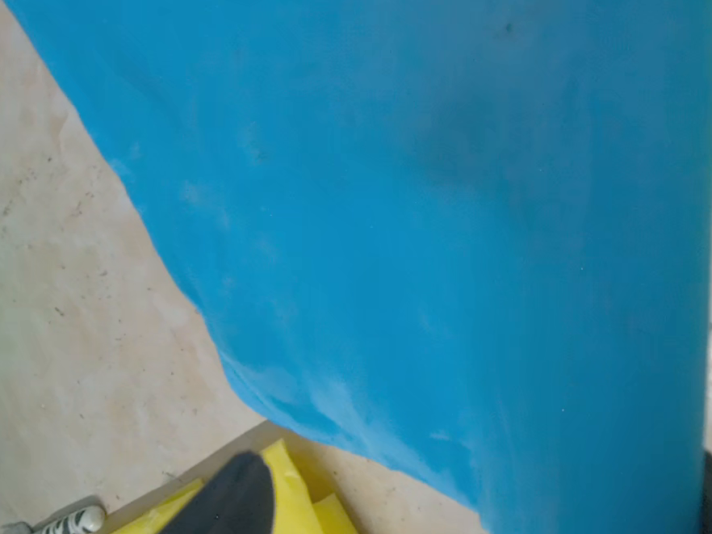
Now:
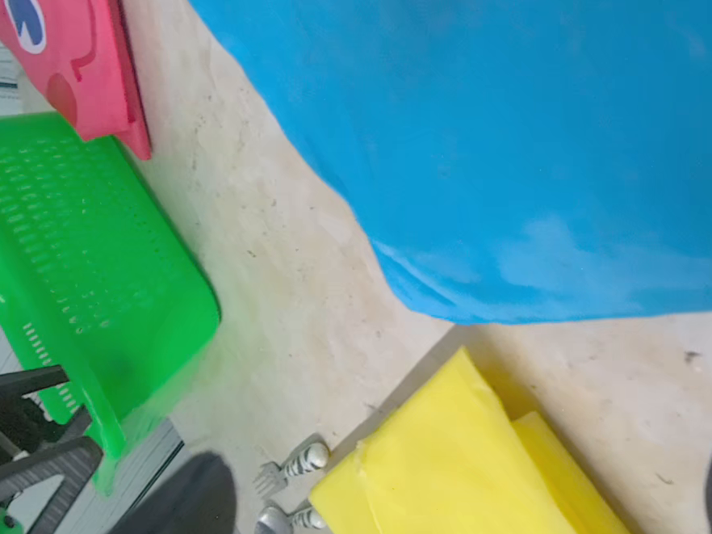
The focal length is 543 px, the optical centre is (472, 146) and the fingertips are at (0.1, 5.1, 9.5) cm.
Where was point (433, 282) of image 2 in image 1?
[259, 394]
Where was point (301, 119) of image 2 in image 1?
[170, 235]
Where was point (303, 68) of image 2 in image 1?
[186, 200]
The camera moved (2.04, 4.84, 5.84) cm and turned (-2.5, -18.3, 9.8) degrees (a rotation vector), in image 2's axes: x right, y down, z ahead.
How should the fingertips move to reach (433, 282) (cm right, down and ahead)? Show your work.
In image 1: (259, 394)
Lens distortion: small, but non-square pixels can throw off triangulation
Depth ≈ 19.3 cm
Right of the camera ≈ -1.4 cm
Down from the camera ≈ 4.5 cm
From the fingertips = (right, down, depth) - fingertips = (-1.4, 4.5, 19.3) - (0.1, 5.1, 9.5) = (-1.5, -0.6, 9.8) cm
Is that point where the fingertips would close? no
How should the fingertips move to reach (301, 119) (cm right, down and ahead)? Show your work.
In image 1: (170, 235)
Lens distortion: small, but non-square pixels can throw off triangulation
Depth ≈ 20.0 cm
Right of the camera = (x - centre x) × depth / focal length = (301 - 472) × 20.0 / 543 = -6.3 cm
Down from the camera = (y - centre y) × depth / focal length = (119 - 146) × 20.0 / 543 = -1.0 cm
From the fingertips = (right, down, depth) - fingertips = (-6.3, -1.0, 20.0) - (0.1, 5.1, 9.5) = (-6.4, -6.1, 10.5) cm
Is that point where the fingertips would close? no
